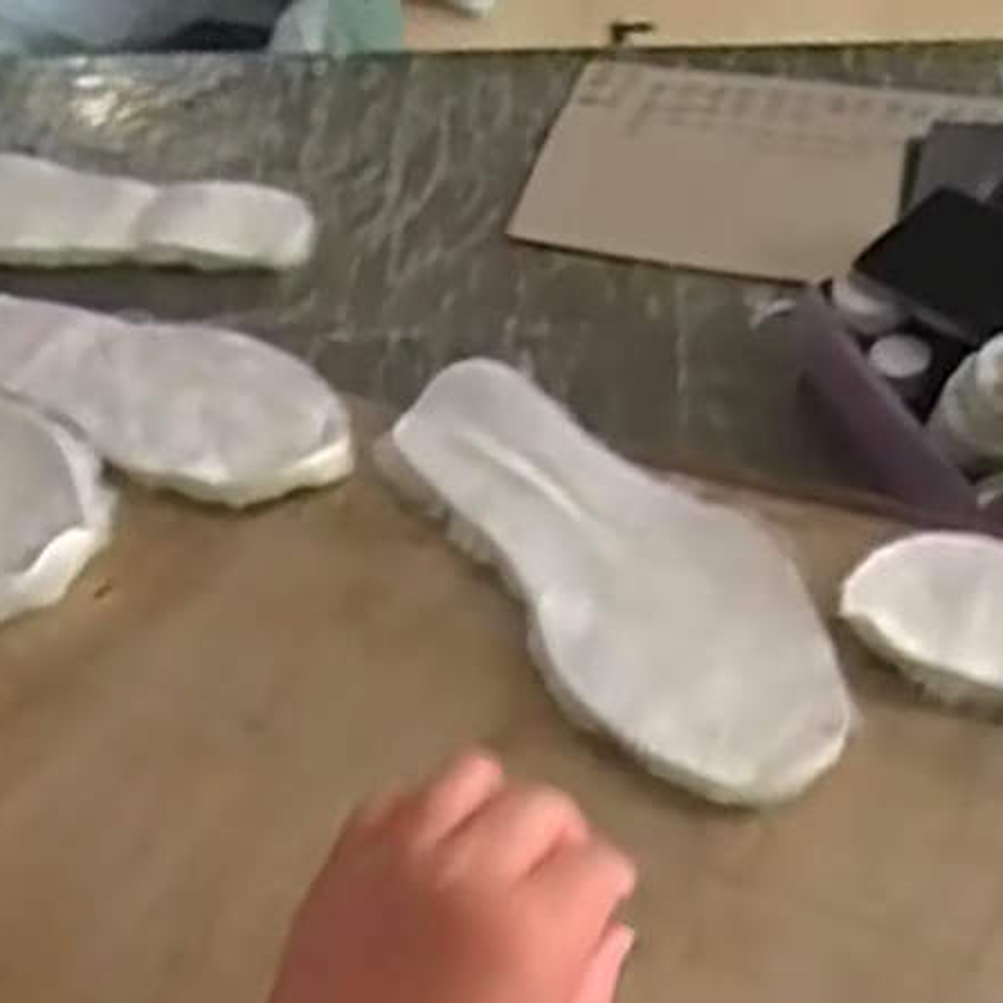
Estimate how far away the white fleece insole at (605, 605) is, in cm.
64.0
